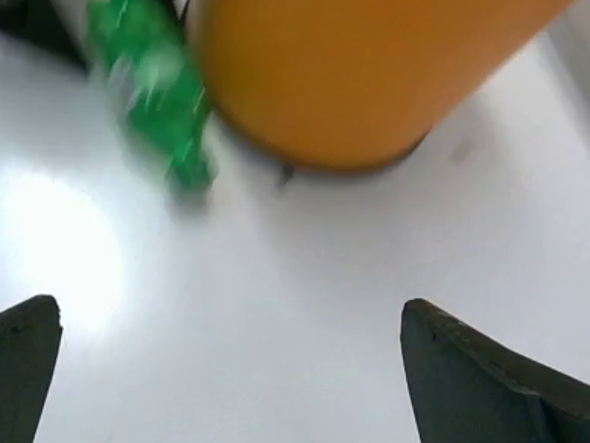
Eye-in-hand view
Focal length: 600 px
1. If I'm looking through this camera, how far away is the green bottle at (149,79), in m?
0.398 metres.
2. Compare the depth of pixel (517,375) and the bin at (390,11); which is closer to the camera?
Pixel (517,375).
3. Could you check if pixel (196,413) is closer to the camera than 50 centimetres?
Yep.
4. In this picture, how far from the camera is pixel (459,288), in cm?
49.3 centimetres.
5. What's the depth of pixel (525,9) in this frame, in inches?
11.9 inches.
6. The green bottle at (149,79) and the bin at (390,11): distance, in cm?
17.3 centimetres.
